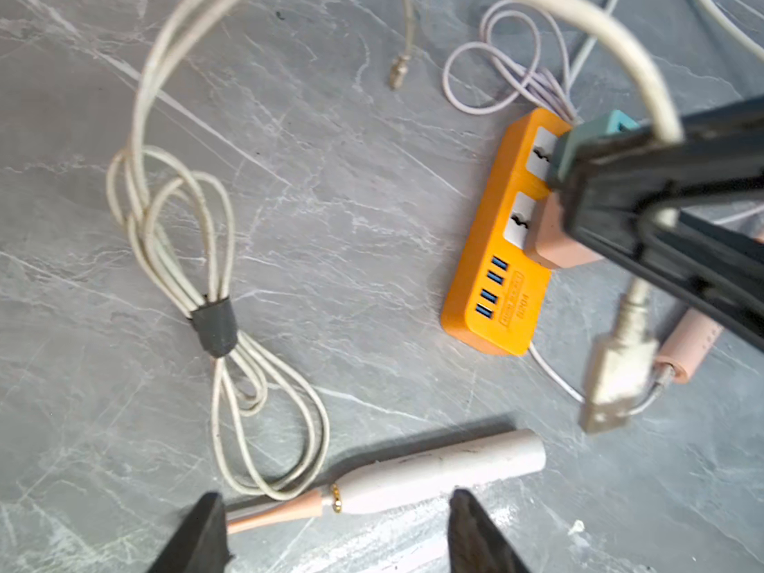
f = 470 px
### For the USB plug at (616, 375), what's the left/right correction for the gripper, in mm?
right by 69 millimeters

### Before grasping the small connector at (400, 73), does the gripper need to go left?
no

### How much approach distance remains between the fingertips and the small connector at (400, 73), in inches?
11.3 inches

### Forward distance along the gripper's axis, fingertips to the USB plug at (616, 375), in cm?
2.8 centimeters

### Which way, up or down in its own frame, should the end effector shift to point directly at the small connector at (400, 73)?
up

